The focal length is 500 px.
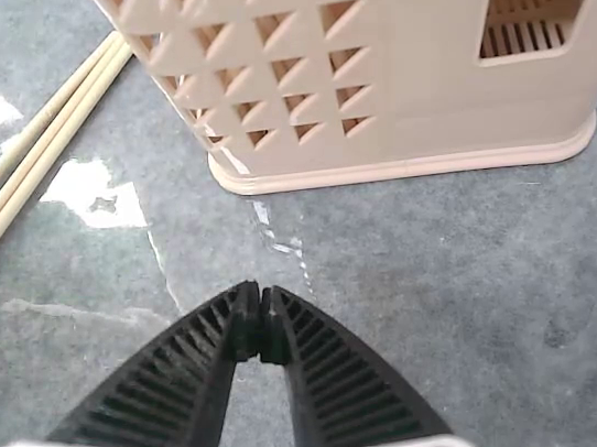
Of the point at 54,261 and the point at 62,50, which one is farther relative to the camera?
the point at 62,50

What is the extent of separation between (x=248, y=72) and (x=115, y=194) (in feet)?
0.34

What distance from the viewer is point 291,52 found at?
0.416 feet

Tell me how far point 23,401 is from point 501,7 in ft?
0.71

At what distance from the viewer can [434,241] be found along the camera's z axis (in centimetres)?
17.6

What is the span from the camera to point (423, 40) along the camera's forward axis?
0.12 m

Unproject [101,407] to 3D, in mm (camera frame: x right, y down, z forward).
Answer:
(-33, 31, 85)

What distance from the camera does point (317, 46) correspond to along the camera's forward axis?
0.12 meters

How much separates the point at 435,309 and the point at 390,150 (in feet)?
0.19

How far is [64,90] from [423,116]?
177 mm

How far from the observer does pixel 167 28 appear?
119 millimetres

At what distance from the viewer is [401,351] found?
0.16m

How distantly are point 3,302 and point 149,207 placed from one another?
0.07 meters

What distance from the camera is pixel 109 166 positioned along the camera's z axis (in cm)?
21.8

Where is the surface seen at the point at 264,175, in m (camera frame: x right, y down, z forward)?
(-0.013, -0.018, 0.189)

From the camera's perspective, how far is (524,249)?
6.64 inches

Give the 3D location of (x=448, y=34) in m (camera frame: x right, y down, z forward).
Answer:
(0.037, -0.047, 0.123)

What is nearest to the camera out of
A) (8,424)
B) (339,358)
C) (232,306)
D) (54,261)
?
(339,358)

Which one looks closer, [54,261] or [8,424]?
[8,424]

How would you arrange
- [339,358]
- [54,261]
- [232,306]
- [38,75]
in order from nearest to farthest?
[339,358] < [232,306] < [54,261] < [38,75]

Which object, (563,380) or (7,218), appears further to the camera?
(7,218)

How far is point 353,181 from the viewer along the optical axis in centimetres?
18.8

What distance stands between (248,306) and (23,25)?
23.7 cm
